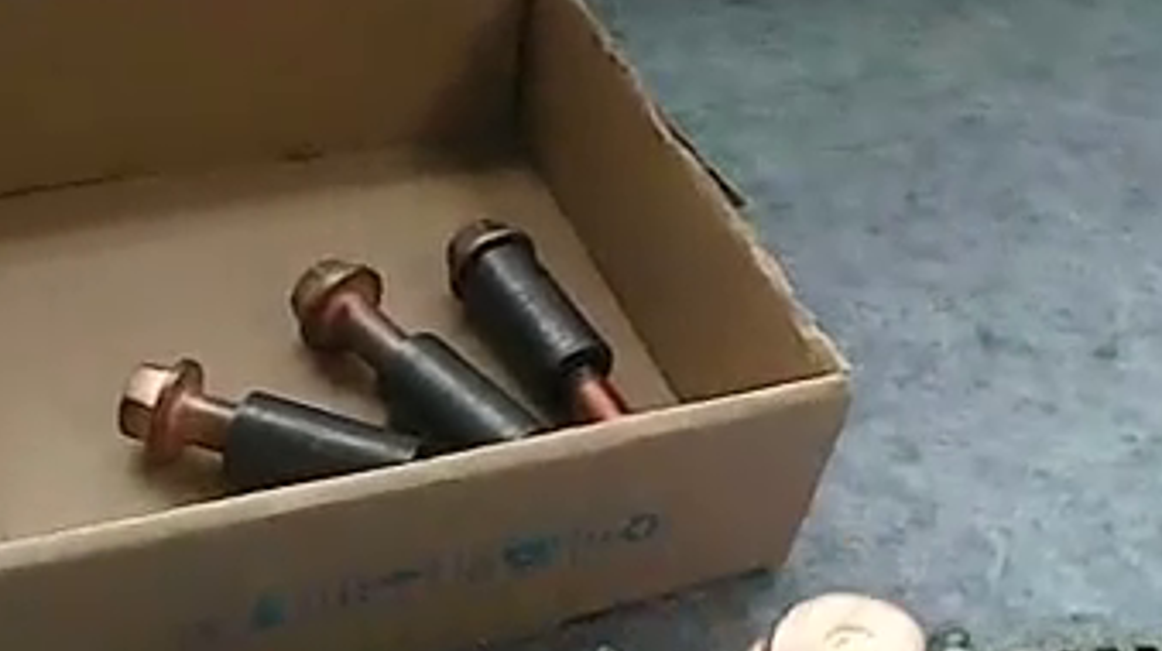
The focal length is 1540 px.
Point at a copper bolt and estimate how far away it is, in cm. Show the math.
Location: (169, 412)
Edge pixels: (117, 416), (229, 405)
Span in the image = √((229 − 117)² + (416 − 405)²) = 113 px
Real span ≈ 2.0 cm
Distance = focal length × real span ÷ span in the image = 1540 × 2.0 ÷ 113 = 27.3 cm
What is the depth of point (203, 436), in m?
0.289
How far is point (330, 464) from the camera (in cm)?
28.6
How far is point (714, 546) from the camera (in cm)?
29.4
